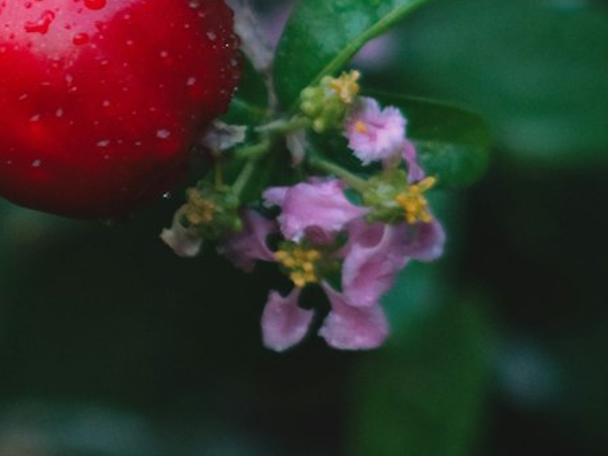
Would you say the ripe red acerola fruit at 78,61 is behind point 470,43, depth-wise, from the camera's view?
no

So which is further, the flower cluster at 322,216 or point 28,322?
point 28,322

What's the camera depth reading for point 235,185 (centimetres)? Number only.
18.1

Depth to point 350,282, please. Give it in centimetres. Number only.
18.3

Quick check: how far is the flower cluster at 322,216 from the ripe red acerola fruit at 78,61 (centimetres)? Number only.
2.3

